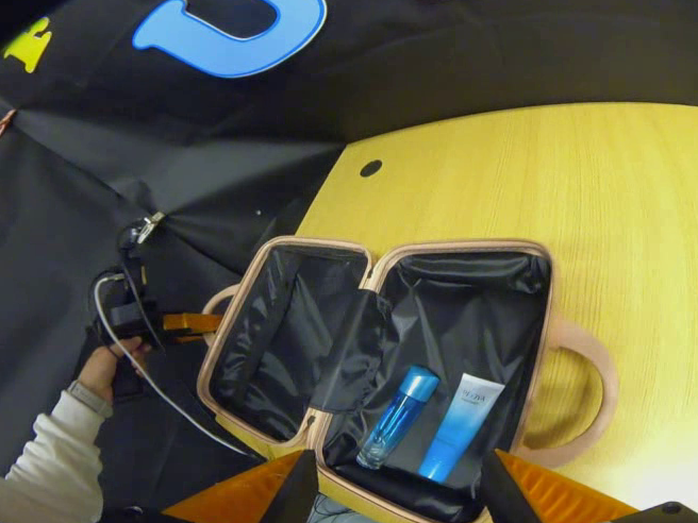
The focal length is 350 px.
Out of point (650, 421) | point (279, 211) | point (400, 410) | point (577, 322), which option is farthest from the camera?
point (279, 211)

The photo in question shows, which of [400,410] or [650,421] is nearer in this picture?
[650,421]

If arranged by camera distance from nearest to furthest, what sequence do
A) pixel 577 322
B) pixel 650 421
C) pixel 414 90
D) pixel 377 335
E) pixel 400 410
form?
pixel 650 421 < pixel 577 322 < pixel 400 410 < pixel 377 335 < pixel 414 90

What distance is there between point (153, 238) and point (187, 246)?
100mm

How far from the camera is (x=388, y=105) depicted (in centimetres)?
60.3

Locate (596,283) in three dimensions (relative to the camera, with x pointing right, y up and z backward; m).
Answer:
(0.267, -0.017, -0.299)

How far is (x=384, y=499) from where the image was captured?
244 mm

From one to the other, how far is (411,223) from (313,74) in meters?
0.363

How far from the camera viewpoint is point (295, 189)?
892mm

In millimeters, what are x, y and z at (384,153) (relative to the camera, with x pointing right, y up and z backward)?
(71, 270, -708)

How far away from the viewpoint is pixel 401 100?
0.578m

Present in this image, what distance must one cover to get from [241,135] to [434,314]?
647 millimetres

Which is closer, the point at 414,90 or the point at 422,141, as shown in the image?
the point at 414,90

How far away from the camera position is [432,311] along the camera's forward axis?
415 millimetres

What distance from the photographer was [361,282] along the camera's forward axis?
1.493 feet

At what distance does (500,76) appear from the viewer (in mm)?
443

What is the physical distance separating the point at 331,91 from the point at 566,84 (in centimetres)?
41.6

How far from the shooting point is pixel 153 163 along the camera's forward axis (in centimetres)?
67.8

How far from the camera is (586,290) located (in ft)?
0.992

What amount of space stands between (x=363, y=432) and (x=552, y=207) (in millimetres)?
406

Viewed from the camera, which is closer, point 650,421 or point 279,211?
point 650,421

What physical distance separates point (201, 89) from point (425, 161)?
48.4 centimetres

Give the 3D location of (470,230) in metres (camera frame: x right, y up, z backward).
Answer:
(0.170, 0.054, -0.458)
